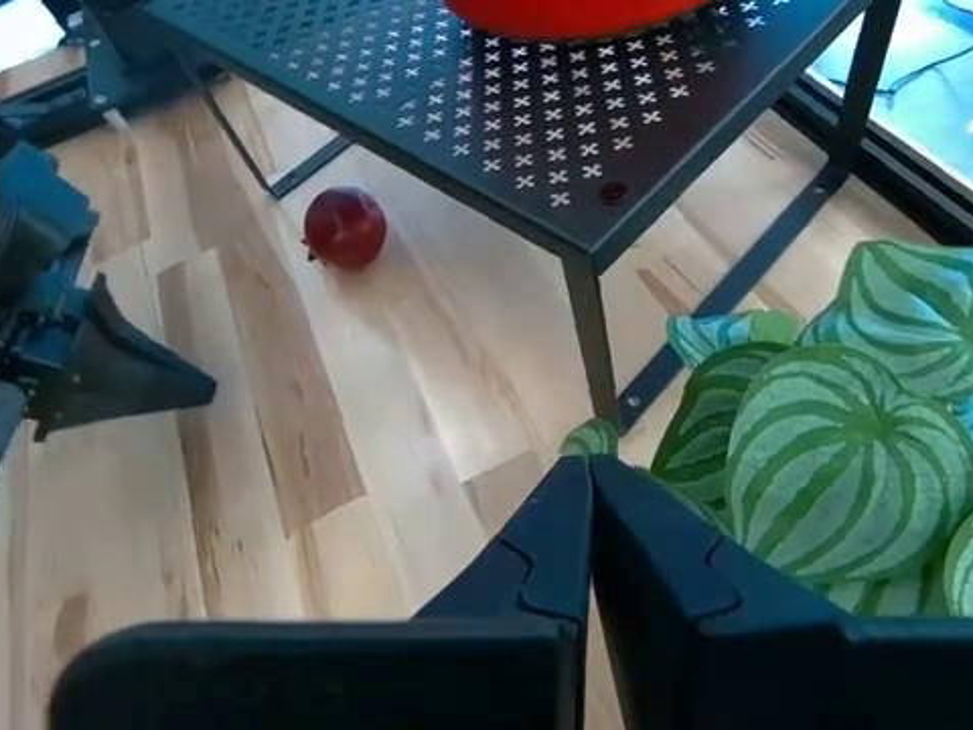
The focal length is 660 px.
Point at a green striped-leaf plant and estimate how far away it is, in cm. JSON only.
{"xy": [852, 453], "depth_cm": 15.6}
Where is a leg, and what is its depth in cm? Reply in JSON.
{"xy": [582, 274], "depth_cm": 21.3}
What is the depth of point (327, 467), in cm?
33.7
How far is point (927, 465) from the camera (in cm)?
15.0
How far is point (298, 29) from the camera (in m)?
0.311
